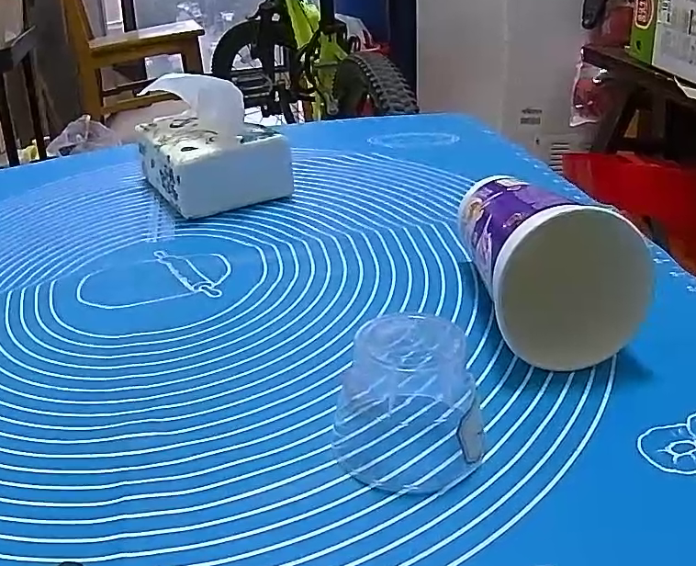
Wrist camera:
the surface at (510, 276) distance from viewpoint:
299 mm
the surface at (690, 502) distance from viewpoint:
240 mm
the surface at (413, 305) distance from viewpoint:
380 mm
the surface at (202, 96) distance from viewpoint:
500 mm
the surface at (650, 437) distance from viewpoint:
276 mm
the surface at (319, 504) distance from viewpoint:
247 mm
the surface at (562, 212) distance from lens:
292 mm
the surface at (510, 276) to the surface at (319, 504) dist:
130 mm
